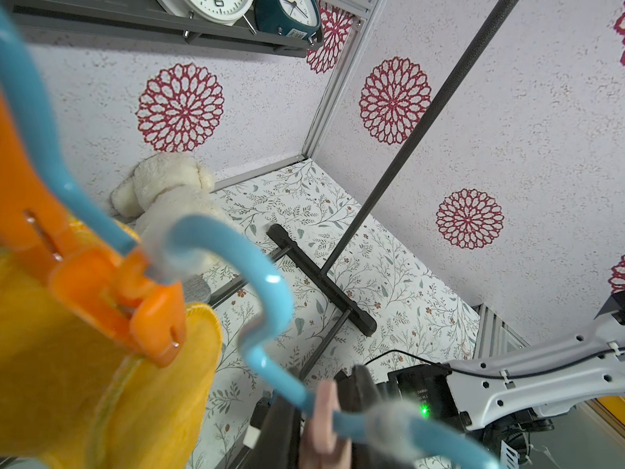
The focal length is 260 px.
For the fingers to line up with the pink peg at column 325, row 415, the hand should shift 0.2 centimetres left.
